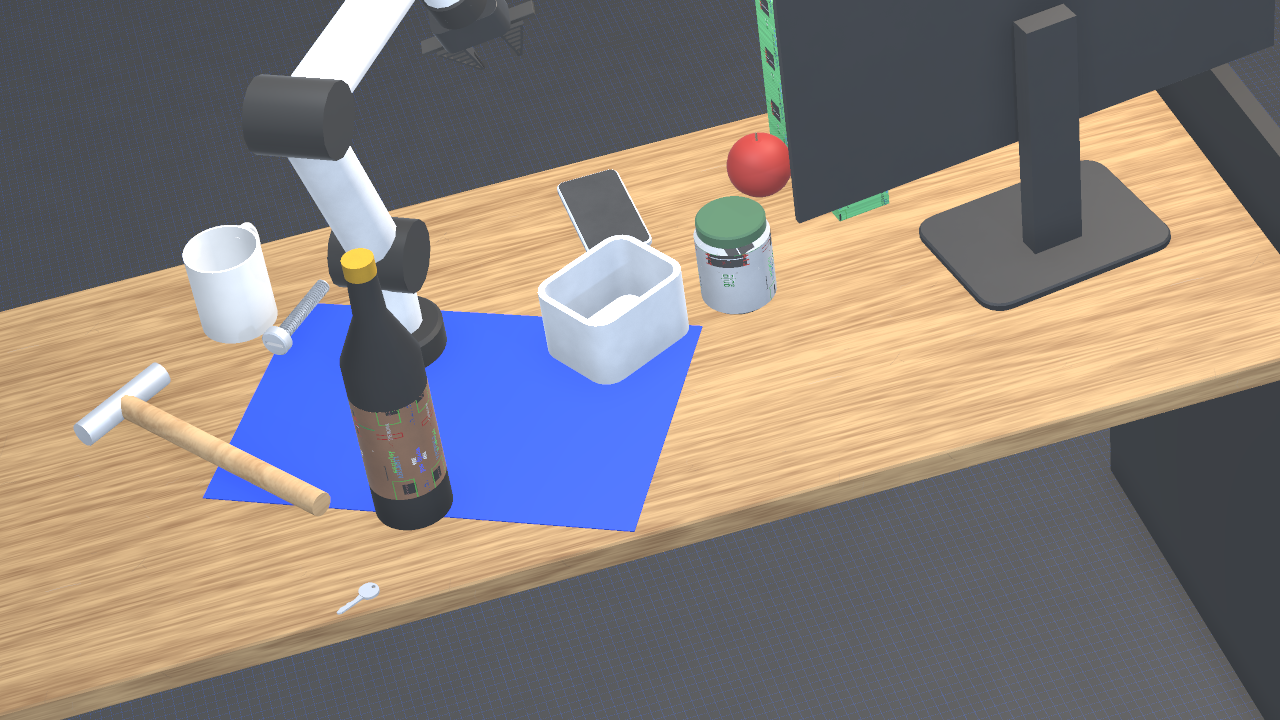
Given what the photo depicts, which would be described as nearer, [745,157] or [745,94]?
[745,157]

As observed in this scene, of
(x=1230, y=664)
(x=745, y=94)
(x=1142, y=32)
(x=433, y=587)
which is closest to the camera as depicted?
(x=433, y=587)

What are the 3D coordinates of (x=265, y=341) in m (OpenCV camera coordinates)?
(-0.385, -0.019, 2.946)

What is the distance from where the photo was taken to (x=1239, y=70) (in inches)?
169.68

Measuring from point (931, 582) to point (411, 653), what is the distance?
2.149 ft

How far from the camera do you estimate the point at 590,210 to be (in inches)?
120.68

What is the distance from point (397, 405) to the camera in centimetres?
262.7

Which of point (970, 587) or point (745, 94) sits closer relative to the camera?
point (970, 587)

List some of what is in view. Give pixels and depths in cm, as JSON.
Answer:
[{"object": "key", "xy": [364, 593], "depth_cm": 266.4}, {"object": "mug", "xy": [230, 283], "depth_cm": 292.8}]

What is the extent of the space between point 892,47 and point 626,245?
36.6 centimetres

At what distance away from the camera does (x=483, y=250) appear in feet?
9.999

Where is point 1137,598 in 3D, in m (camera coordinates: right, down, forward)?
(0.609, 0.292, 3.503)

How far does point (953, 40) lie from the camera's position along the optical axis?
108.07 inches

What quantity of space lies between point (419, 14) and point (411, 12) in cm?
1.6

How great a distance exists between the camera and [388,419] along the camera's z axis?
2.635m

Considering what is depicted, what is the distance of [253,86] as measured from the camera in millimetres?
2621

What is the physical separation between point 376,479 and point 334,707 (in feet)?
2.945

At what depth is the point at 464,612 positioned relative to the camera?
362.4cm
